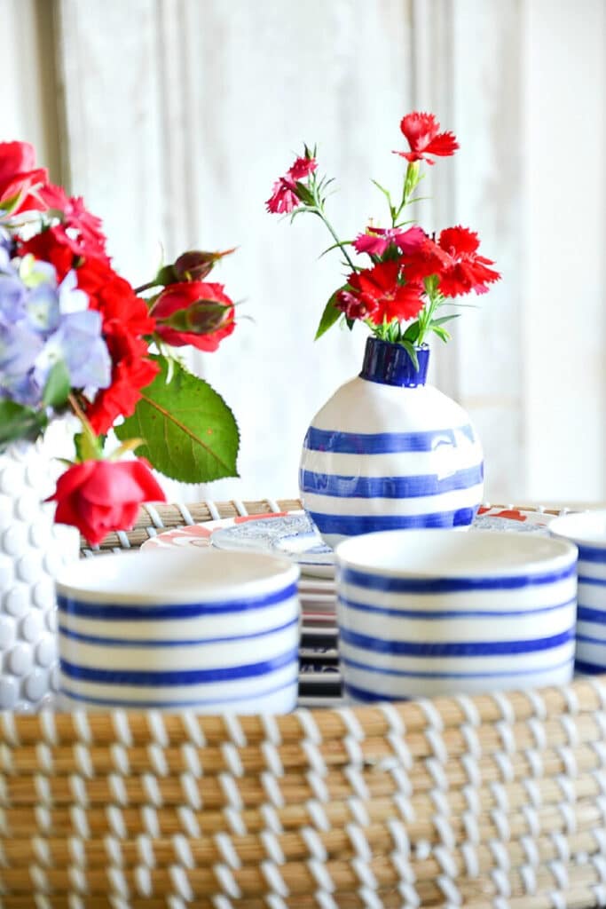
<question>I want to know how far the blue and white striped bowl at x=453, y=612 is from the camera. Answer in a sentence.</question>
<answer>The picture puts the blue and white striped bowl at x=453, y=612 at a depth of 724 mm.</answer>
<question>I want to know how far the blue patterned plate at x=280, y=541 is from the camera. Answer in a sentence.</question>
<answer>The picture puts the blue patterned plate at x=280, y=541 at a depth of 1006 mm.</answer>
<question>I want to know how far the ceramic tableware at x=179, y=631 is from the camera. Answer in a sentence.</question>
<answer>The picture puts the ceramic tableware at x=179, y=631 at a depth of 710 mm.</answer>
